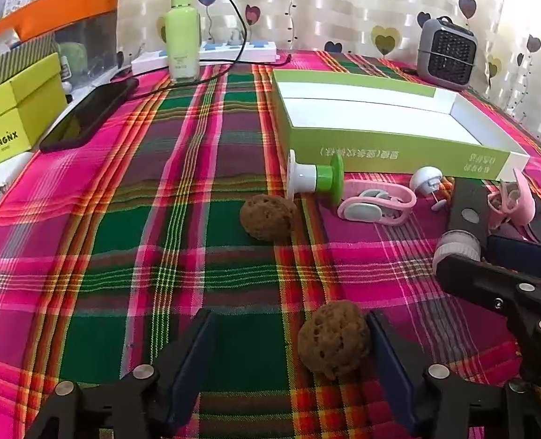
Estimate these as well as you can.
Of the brown walnut located at x=334, y=344 and the plaid worktop located at x=93, y=250, which has the smaller depth? -> the brown walnut
Determine the distance from the brown walnut located at x=334, y=344 to the spot at x=69, y=375. [inches] -> 4.9 inches
Tell me how far into the scene the spot at x=234, y=205 sits, measured from the camera. [inches] -> 7.0 inches
the green tray located at x=384, y=152 further than 19 inches from cam
(yes/no) -> no
Compare the depth of the green-and-white spool located at x=316, y=178 and the white round cap located at x=457, y=246. Which is farther? -> the green-and-white spool
